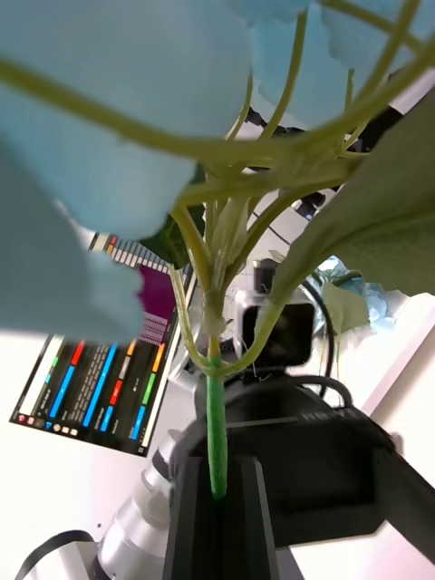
relative depth the spot at pixel (16, 447) wrt the spot at pixel (255, 323) = 6.2 feet
the spot at pixel (42, 443) z distance from camera = 6.9 feet
the spot at pixel (23, 450) to the spot at pixel (70, 504) dist = 1.5 feet
which nearer the spot at pixel (380, 303) vs the spot at pixel (105, 360) = the spot at pixel (380, 303)
